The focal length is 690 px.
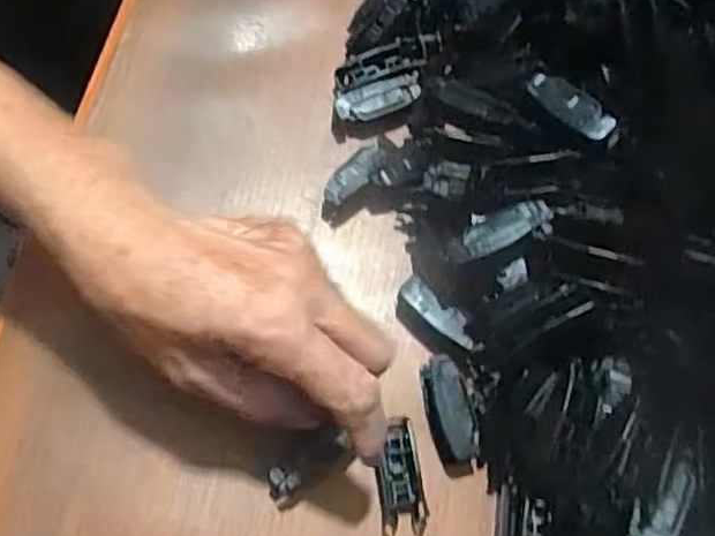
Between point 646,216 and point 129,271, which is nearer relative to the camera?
point 129,271

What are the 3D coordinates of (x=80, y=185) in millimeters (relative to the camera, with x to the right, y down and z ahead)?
(-101, -30, 248)

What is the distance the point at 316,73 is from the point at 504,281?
6.59 inches

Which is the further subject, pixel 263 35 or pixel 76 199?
pixel 263 35

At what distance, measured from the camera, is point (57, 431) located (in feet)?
1.009

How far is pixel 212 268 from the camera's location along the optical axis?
247mm

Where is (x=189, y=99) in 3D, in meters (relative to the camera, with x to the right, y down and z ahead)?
(-0.095, -0.095, 0.391)

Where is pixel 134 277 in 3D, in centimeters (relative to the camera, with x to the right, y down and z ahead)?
(-8.1, 0.3, 24.5)

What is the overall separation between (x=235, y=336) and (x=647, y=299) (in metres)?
0.178

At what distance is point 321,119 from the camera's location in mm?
391

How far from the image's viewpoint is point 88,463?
0.996ft

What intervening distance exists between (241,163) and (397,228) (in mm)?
92

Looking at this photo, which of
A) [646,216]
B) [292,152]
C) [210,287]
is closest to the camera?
[210,287]

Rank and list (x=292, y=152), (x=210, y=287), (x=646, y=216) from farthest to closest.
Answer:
(x=292, y=152)
(x=646, y=216)
(x=210, y=287)

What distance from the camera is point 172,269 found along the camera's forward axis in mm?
244

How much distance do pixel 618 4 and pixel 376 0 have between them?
0.127 metres

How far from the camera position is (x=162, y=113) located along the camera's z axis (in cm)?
38.4

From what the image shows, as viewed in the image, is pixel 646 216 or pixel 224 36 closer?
pixel 646 216

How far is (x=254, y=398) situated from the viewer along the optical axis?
267 mm

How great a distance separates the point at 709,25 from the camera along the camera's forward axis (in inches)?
12.35

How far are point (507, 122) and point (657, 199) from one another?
7.8 cm

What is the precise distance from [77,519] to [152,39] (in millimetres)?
267

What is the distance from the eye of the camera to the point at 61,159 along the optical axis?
0.253 m
